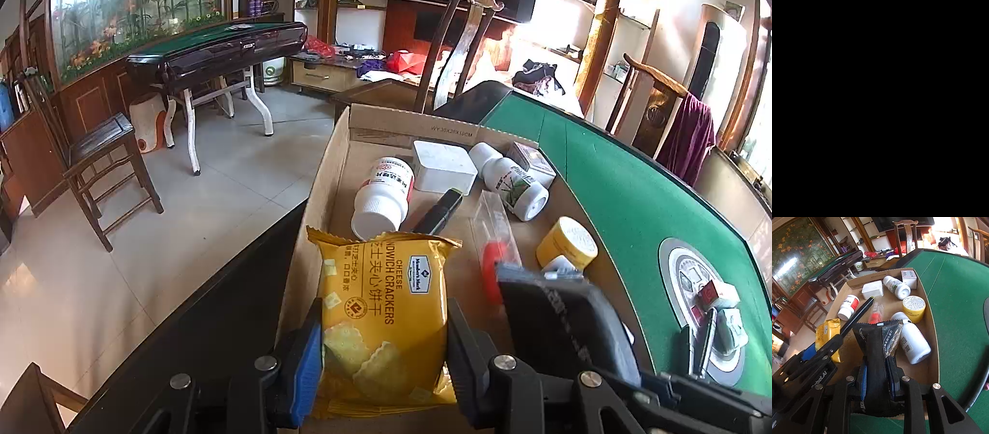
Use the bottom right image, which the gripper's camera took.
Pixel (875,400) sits 7 cm from the camera.
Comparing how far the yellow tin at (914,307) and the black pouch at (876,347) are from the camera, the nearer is the black pouch.
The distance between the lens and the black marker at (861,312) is 21 cm.
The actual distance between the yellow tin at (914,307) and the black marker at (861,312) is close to 11 cm.
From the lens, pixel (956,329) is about 15 cm away.
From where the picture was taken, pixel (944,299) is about 20 cm away.
